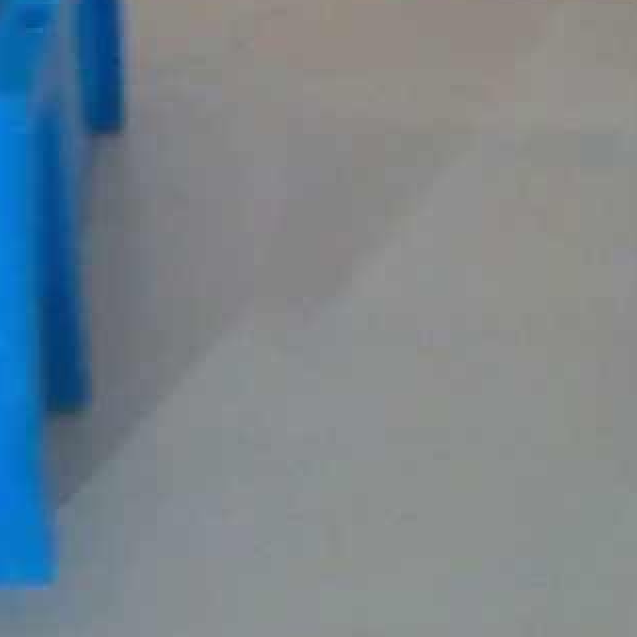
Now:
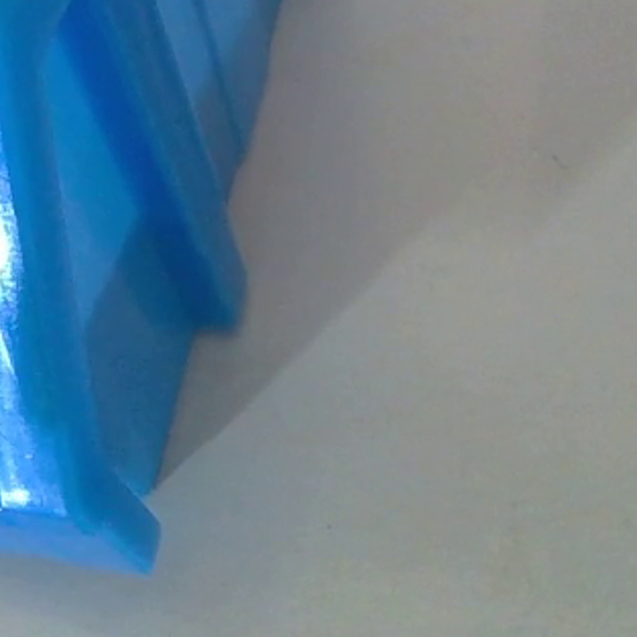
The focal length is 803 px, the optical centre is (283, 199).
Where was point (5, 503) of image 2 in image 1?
out of view
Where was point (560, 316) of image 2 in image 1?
[345, 380]
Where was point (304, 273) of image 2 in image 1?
[138, 362]
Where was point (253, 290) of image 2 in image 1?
[95, 377]
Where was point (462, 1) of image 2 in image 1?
[243, 159]
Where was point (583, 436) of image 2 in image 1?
[372, 462]
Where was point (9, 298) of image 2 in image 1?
[6, 302]
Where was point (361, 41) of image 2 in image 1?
[165, 186]
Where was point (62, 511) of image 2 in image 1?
[18, 491]
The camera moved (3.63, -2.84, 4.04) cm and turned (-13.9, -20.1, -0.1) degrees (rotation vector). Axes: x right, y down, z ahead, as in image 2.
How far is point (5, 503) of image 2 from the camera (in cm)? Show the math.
Same point in image 1: out of view, so can't triangulate
Estimated depth ≈ 11.1 cm
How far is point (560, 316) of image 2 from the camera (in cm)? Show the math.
Same point in image 1: (345, 380)
Lens distortion: small
Without the rotation = (345, 380) rotated by (13.9, 20.1, 0.1) degrees = (645, 188)
Disparity in y = 188 − 316 = -128 px
Pixels from centre = 188 − 199 = -11 px
Depth = (focal length × move down − pixels from centre × move ahead) ÷ disparity = (803 × (-2.84) − (-11) × 4.04) ÷ (-128) = (-2280.52 − (-44.44)) ÷ (-128) = -2236.08 ÷ (-128) = 17.5 cm
